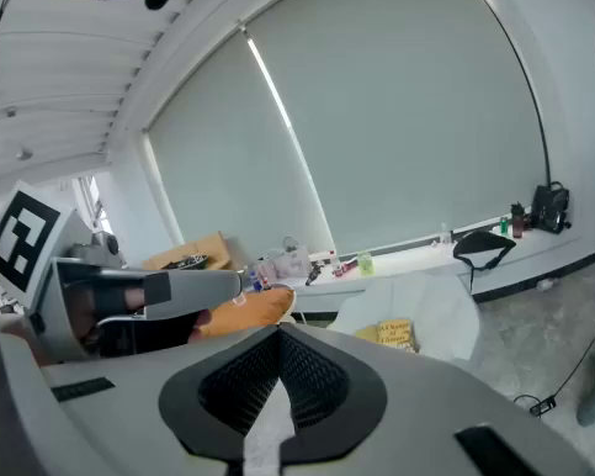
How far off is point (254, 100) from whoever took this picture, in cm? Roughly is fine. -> Approximately 116 centimetres.
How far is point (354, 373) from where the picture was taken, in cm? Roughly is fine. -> Looks like 6 centimetres.
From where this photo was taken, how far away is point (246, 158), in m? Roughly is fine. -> Roughly 1.35 metres from the viewpoint.
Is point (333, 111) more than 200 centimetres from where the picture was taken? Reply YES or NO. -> NO
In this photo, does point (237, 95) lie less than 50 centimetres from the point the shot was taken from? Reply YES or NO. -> NO
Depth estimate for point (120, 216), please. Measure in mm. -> The camera is 2059 millimetres from point (120, 216).
